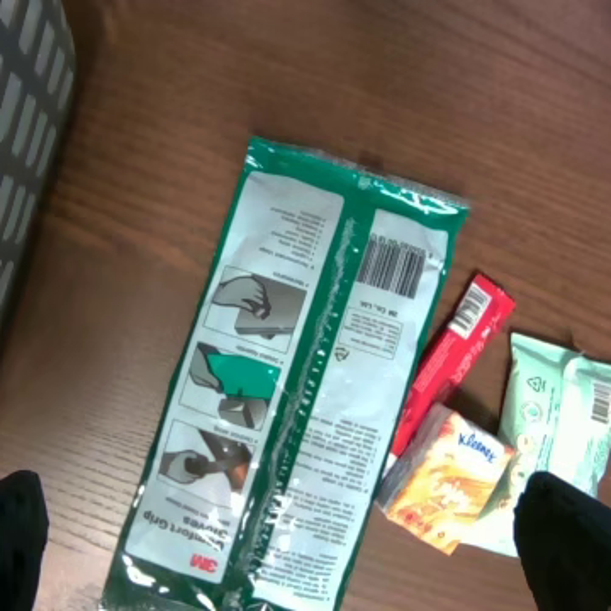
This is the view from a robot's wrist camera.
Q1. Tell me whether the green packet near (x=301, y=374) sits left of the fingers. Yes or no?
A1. no

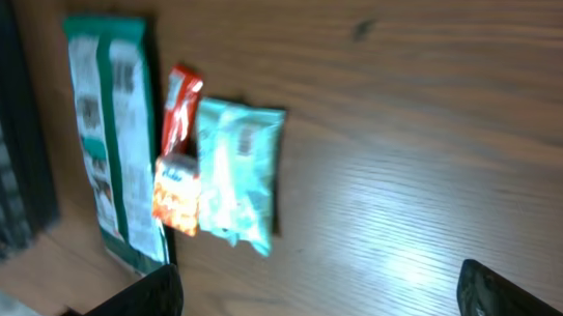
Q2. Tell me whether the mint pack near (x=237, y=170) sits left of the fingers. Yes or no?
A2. yes

